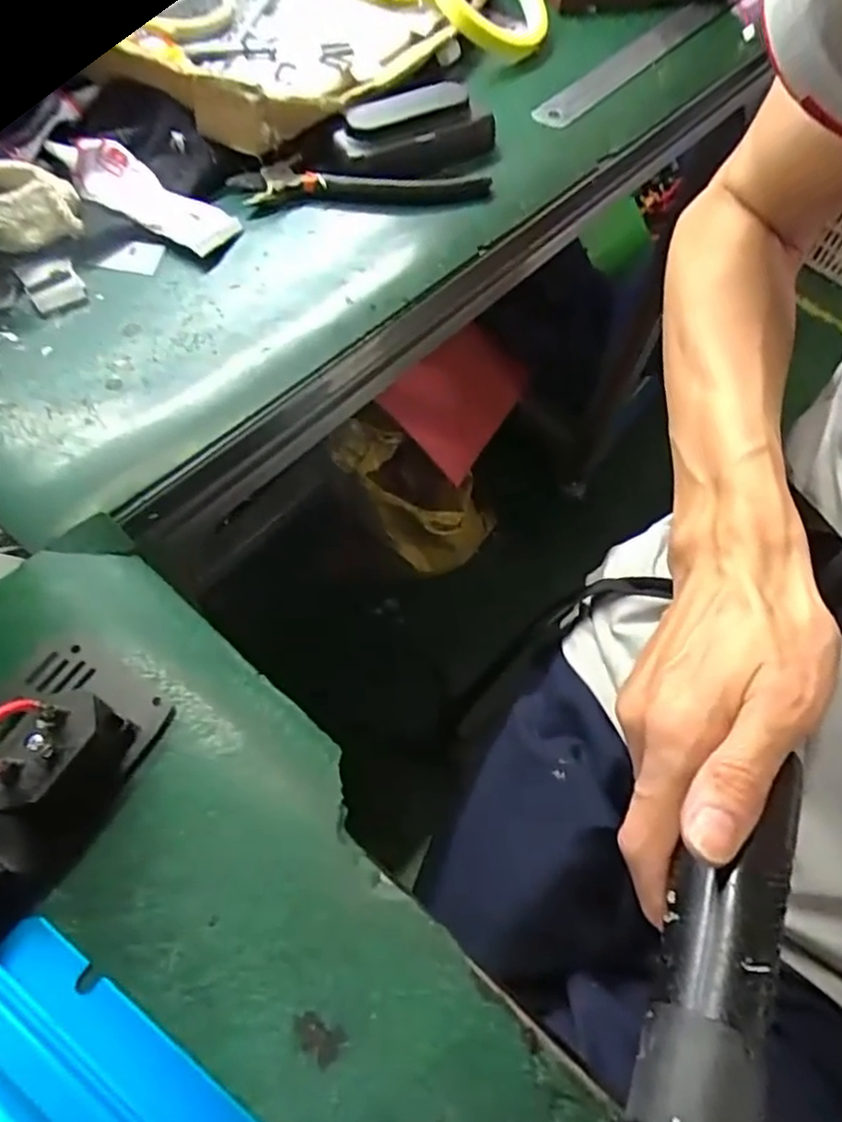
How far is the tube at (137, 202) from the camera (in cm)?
36.2
